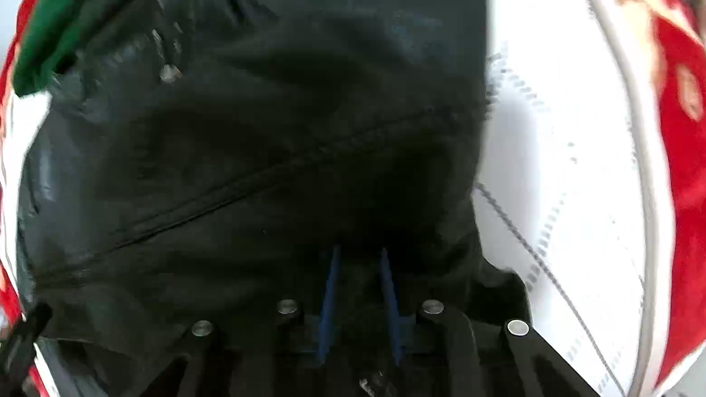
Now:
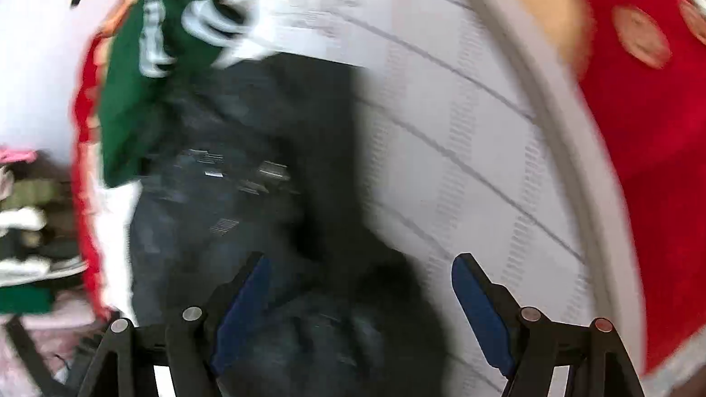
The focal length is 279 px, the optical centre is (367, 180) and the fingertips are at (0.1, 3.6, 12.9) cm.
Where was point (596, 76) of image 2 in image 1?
[667, 110]
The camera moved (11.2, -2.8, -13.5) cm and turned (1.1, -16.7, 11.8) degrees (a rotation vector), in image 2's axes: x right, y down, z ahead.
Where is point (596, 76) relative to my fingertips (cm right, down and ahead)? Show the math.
In image 1: (667, 110)
Lens distortion: too large to triangulate
Depth by eye ≈ 14.4 cm
Right of the camera ≈ 17.1 cm
Down from the camera ≈ -7.7 cm
From the fingertips = (right, down, depth) - fingertips = (17.1, -7.7, 14.4) - (0.1, 3.6, 12.9) = (17.0, -11.3, 1.5) cm
Between the fingers? no
